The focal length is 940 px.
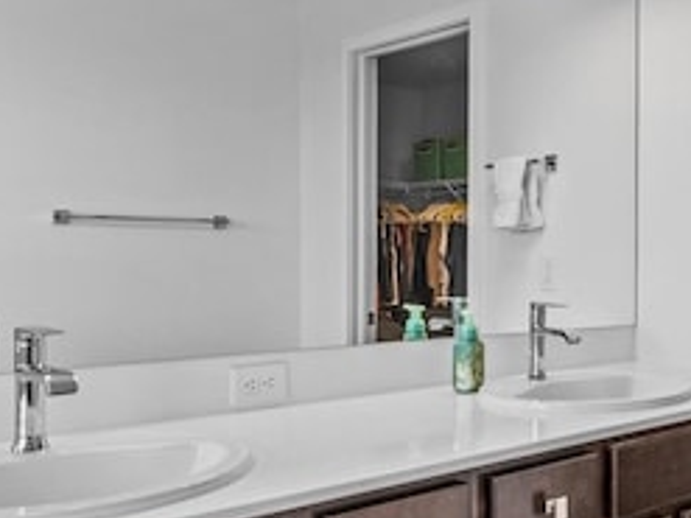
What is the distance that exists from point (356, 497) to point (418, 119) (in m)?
1.15

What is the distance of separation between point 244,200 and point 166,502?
2.86 ft

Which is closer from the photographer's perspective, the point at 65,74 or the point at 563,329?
the point at 65,74

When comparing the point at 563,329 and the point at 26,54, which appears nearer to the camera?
the point at 26,54

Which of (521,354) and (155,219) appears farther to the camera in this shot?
(521,354)

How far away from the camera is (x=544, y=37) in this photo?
2.45 meters

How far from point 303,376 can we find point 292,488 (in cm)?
73

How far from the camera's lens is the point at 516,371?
7.93 feet

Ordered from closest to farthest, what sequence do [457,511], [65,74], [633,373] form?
[457,511] → [65,74] → [633,373]

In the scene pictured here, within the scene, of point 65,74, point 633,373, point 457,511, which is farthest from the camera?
point 633,373

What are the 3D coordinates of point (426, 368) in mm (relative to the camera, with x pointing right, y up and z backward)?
(199, -259, -2248)

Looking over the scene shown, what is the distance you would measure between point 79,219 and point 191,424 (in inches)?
16.6

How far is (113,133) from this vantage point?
1854 millimetres

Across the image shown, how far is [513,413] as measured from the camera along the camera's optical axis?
188 cm

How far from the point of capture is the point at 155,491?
1249 mm

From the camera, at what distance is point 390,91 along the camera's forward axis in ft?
7.34

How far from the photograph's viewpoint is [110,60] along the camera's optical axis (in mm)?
1849

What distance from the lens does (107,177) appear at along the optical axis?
6.07 ft

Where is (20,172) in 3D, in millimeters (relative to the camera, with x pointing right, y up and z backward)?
(-544, 150, -1763)

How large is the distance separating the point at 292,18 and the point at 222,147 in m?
0.32

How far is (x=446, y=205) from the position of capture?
2.35 meters

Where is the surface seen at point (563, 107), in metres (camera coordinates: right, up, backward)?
(0.59, 0.41, -2.49)

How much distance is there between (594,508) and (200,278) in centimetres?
88
